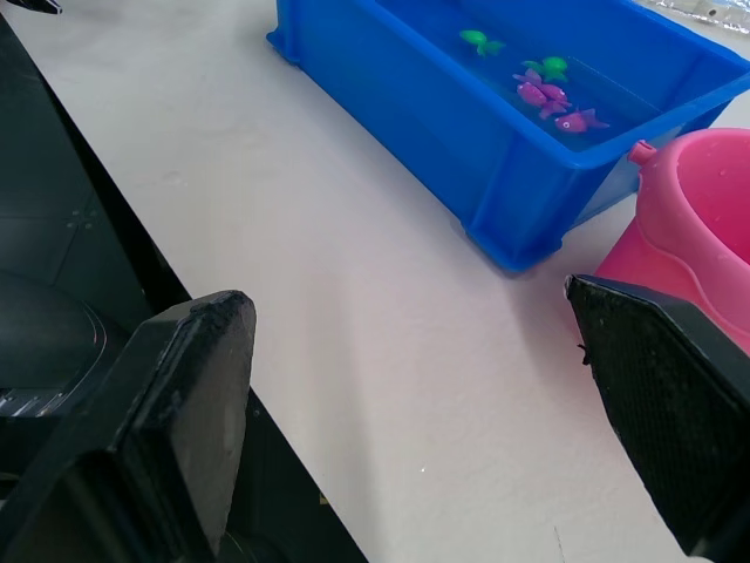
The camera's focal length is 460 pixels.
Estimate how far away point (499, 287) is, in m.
0.26
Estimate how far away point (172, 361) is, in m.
0.06
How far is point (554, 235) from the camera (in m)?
0.26
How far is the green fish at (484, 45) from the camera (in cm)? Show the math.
True span ≈ 3.5 cm
Edge pixels: (461, 34), (498, 52)
Span in pixels = √((498 − 461)² + (52 − 34)²) = 41 px
Distance = focal length × true span / span in pixels = 460 × 3.5 / 41 = 39.3 cm
